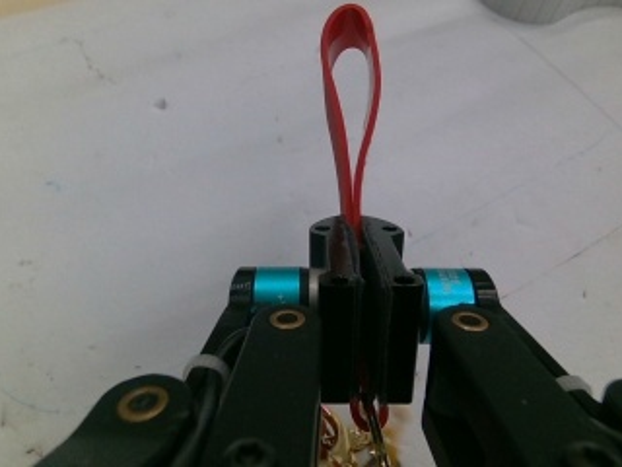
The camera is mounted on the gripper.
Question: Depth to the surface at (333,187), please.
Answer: 7.1 in.

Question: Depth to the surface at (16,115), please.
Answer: 7.4 in.

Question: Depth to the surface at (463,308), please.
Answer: 3.0 in.

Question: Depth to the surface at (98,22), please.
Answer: 8.6 in.

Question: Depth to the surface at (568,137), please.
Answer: 7.9 in.

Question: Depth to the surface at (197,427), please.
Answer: 2.2 in.

